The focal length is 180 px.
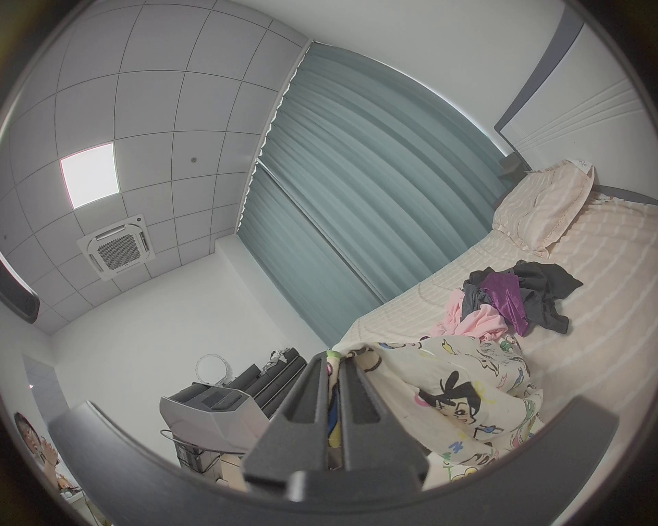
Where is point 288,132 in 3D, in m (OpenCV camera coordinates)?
(-0.483, -1.573, 1.816)

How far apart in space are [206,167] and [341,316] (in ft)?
8.83

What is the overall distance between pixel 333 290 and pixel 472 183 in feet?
6.29

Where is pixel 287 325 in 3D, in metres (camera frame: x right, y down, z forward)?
(-0.691, 1.043, 2.828)

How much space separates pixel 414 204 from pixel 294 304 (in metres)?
2.40

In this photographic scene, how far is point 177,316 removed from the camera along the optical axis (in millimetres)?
2282

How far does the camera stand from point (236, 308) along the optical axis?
2.88 meters

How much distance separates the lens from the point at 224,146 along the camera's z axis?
173.7 centimetres

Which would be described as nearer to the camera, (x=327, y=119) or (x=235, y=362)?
(x=327, y=119)

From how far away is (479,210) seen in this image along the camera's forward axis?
1119 mm

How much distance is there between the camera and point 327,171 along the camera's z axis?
1748mm

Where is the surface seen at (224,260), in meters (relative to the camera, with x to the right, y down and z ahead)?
(-1.932, -0.042, 3.027)

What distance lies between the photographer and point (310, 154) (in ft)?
5.84

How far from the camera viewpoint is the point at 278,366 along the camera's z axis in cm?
236.1

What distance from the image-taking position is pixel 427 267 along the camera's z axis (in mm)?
1531

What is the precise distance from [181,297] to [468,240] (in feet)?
13.07

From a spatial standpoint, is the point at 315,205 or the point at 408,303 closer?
the point at 408,303

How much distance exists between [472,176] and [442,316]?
1176 millimetres

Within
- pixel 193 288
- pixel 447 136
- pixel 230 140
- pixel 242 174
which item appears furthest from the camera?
pixel 193 288

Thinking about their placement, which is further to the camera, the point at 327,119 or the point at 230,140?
the point at 230,140

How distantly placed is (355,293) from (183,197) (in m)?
2.58

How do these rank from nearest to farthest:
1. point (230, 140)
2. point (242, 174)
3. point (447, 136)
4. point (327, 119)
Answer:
point (447, 136), point (327, 119), point (230, 140), point (242, 174)

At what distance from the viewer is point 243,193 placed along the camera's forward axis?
2664 mm
